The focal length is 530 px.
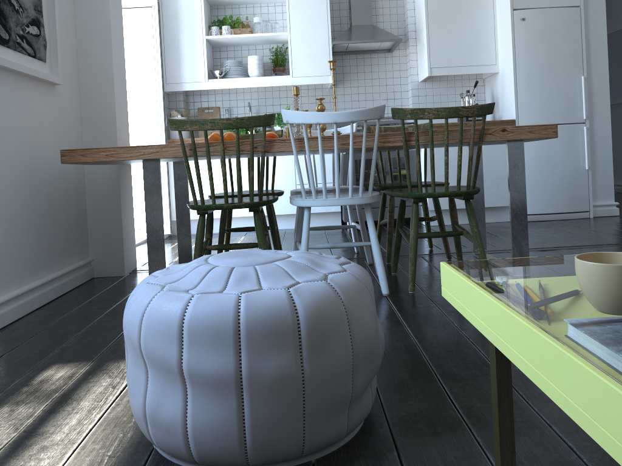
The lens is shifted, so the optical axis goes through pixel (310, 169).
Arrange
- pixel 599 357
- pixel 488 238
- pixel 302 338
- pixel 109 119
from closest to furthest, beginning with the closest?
pixel 302 338, pixel 109 119, pixel 488 238, pixel 599 357

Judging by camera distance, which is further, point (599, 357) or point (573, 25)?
point (599, 357)

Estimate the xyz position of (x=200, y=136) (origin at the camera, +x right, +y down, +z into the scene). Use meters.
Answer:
(-1.10, -0.32, 5.31)

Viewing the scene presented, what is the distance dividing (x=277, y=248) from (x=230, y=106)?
8.59 feet

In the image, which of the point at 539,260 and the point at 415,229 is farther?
the point at 539,260

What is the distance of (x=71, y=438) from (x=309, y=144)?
1475 mm

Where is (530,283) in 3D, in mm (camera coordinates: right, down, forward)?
(2688, 1401, 6547)

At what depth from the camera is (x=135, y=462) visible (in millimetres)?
1112

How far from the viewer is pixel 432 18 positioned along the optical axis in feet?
15.9

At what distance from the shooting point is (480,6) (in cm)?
485

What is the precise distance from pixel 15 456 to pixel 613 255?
1.24 meters

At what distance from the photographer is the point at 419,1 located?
5042 mm

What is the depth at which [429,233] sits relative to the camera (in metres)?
2.58

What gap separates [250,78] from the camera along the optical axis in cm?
498

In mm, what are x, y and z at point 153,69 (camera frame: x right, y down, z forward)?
(-3897, -2480, 13274)

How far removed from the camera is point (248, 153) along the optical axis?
7.80 ft

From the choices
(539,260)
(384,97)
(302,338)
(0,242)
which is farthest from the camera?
(384,97)

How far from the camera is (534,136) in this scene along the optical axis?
2.40 meters

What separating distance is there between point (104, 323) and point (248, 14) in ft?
12.7

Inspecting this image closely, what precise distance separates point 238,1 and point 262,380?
473 centimetres

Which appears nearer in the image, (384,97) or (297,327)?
(297,327)

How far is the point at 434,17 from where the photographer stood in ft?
15.9

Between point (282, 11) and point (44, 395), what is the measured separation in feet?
14.7
